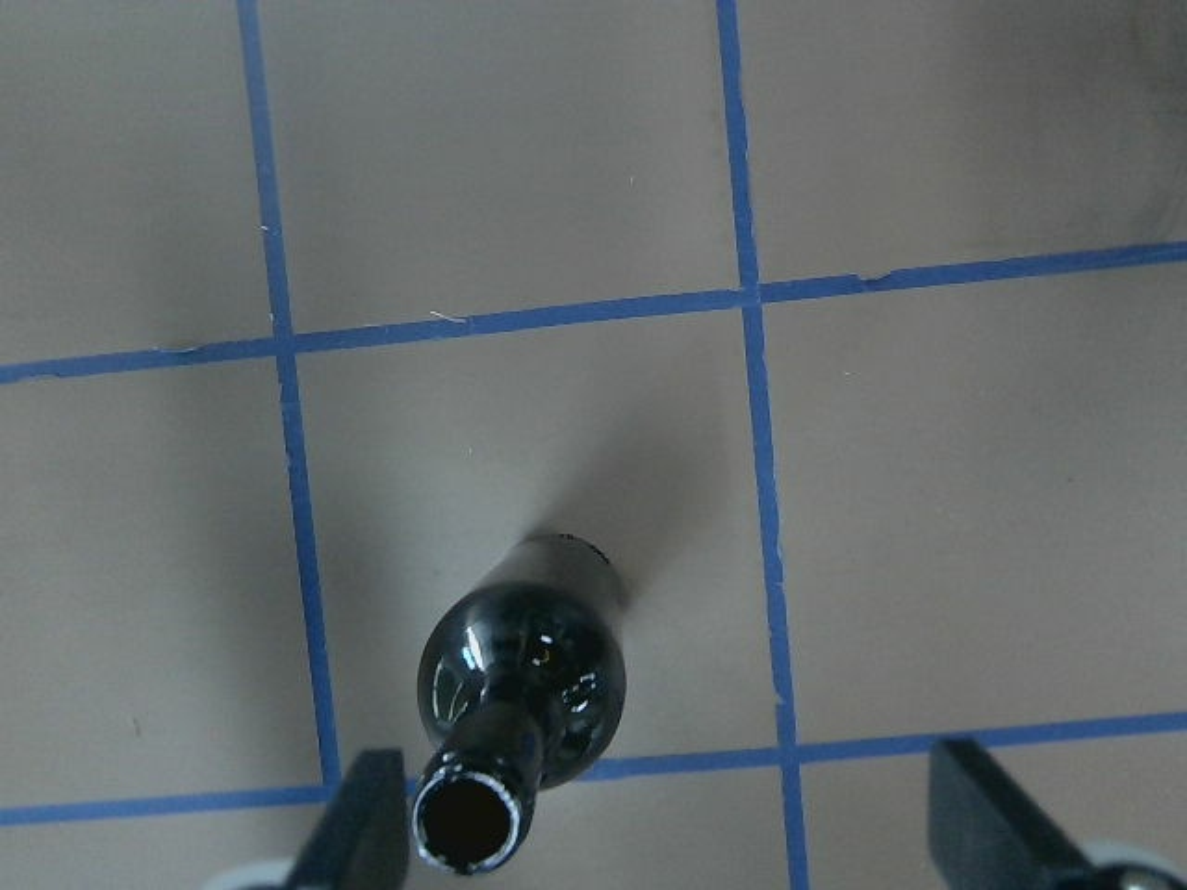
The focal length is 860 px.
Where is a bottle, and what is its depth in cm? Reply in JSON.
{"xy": [522, 681], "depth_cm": 26.9}
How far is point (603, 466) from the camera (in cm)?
44.3
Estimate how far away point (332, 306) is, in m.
0.44
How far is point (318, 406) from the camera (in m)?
0.45
